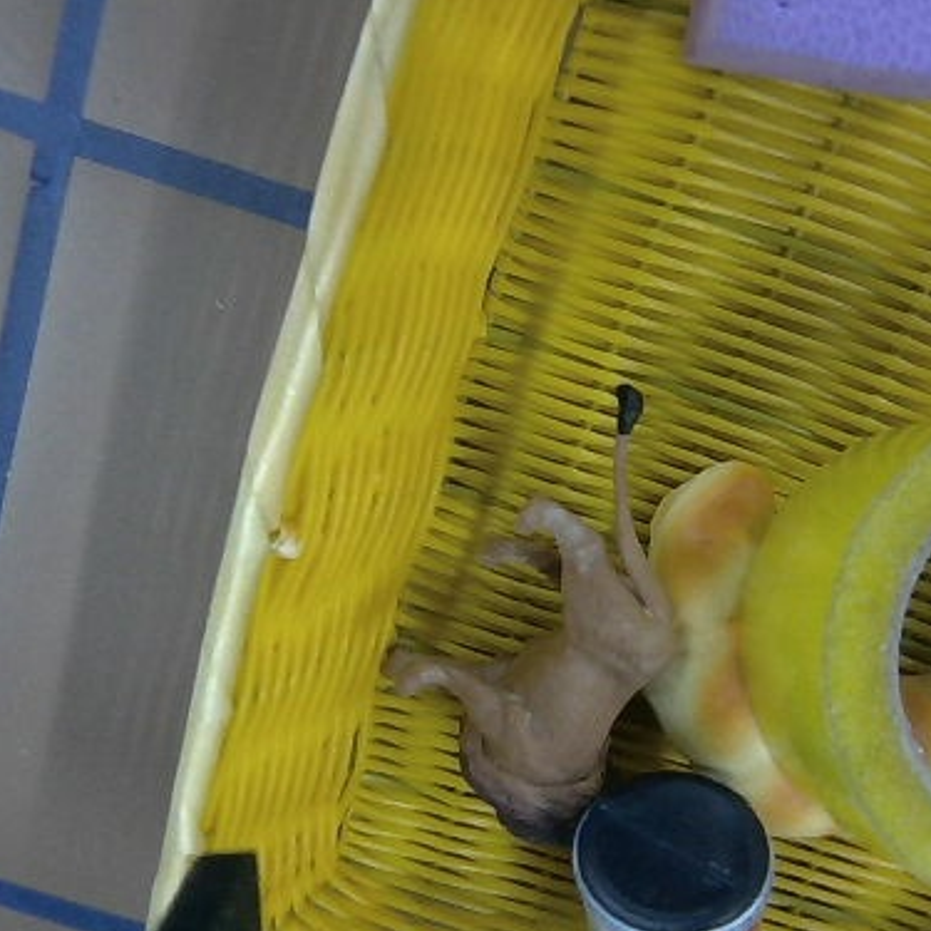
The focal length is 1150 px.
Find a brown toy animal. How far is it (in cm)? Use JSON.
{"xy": [564, 691], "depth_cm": 28.4}
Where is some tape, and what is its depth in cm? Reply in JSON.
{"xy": [825, 604], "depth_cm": 24.8}
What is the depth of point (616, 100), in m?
0.29
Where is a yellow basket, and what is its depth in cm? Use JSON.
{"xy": [341, 356], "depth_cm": 24.9}
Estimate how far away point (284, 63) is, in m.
0.29
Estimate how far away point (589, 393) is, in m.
0.31
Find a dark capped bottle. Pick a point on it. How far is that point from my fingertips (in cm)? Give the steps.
Where the fingertips would meet: at (603, 870), depth ≈ 16.0 cm
Dark capped bottle: at (671, 902), depth ≈ 27.0 cm
Forward = object depth - fingertip depth = 27.0 - 16.0 = 11.0 cm
Right of the fingertips ≈ 2.4 cm
Down from the fingertips ≈ 4.7 cm
Total distance = sqrt(forward^2 + right^2 + down^2) = sqrt(11.0^2 + 2.4^2 + 4.7^2) = 12.2 cm
